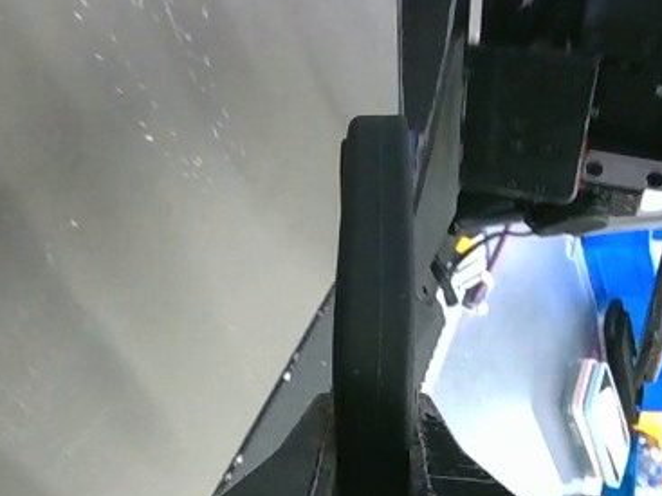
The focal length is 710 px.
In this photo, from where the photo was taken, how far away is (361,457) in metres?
0.107

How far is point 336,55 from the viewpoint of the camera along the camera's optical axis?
17.34 inches

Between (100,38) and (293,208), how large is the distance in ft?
0.439

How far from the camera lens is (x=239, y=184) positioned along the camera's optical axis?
351mm

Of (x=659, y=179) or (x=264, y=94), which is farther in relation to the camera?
(x=264, y=94)

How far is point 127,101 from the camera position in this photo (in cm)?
29.7

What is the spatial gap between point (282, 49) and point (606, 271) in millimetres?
637

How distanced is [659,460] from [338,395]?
9.120ft

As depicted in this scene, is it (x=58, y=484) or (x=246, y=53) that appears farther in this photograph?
(x=246, y=53)

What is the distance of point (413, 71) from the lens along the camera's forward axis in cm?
20.2

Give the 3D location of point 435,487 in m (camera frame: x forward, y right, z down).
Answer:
(0.089, 0.014, 0.031)

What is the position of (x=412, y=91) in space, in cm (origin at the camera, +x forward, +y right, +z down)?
(20.2, 2.3, -4.4)

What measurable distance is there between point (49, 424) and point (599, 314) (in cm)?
80.9

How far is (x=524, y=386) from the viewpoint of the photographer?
0.661 metres

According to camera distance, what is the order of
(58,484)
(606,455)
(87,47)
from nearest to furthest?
(58,484)
(87,47)
(606,455)

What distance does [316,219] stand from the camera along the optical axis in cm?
40.3

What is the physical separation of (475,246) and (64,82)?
1.223 ft

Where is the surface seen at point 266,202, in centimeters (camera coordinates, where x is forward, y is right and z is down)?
(36.6, -3.3, -2.2)

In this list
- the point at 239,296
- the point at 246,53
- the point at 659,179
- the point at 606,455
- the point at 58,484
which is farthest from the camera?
the point at 606,455

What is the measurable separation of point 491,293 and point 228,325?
34.1 centimetres

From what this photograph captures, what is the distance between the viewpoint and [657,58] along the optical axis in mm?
208

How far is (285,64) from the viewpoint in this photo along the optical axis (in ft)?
1.295

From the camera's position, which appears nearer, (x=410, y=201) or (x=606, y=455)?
(x=410, y=201)
